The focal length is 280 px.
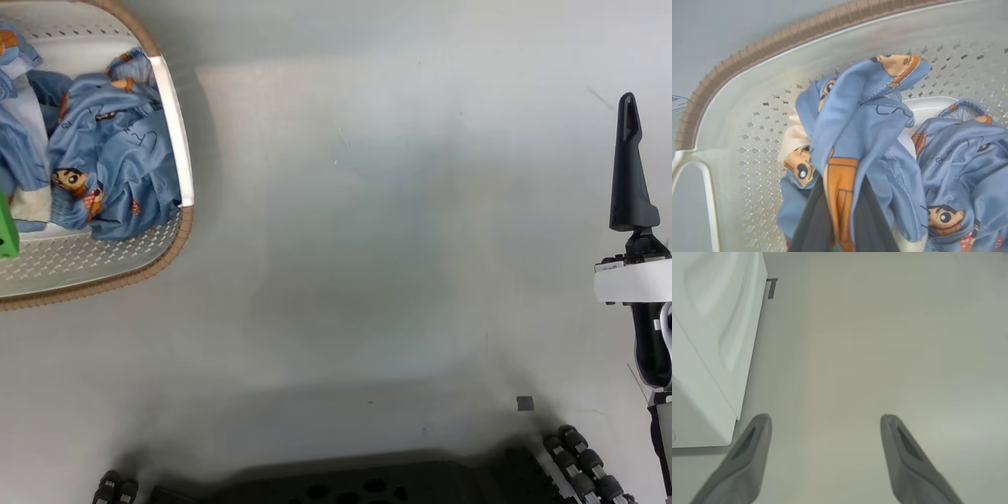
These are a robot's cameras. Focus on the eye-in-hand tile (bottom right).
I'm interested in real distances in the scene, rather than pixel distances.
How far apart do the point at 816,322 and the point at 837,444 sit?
0.285 metres

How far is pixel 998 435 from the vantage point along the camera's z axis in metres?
0.423

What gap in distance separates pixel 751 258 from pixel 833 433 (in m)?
0.397

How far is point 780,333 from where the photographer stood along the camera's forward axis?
579mm

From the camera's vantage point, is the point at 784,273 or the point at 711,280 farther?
the point at 784,273

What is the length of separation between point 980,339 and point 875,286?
0.257m

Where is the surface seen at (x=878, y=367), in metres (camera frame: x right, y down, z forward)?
(0.065, -0.018, 0.514)

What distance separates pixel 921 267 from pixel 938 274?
45 millimetres

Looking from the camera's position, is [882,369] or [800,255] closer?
[882,369]

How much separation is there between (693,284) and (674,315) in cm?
6.2

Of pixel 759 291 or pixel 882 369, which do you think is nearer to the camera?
pixel 882 369

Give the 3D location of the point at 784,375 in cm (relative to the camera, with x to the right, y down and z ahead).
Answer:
(-10.1, -0.5, 50.3)

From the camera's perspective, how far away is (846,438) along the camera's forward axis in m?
0.417

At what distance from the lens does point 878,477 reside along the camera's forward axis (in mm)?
378

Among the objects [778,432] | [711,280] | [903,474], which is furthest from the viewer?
[778,432]

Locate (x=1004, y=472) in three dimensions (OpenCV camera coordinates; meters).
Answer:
(0.222, 0.128, 0.384)

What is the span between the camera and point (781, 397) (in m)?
0.470

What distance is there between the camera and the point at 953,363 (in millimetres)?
518

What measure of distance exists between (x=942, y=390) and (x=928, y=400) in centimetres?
3.3

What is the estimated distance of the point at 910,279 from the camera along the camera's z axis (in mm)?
696

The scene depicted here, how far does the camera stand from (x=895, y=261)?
0.752m

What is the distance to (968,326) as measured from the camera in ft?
1.917

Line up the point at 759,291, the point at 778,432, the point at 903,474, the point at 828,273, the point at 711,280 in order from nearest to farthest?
the point at 903,474
the point at 711,280
the point at 778,432
the point at 759,291
the point at 828,273
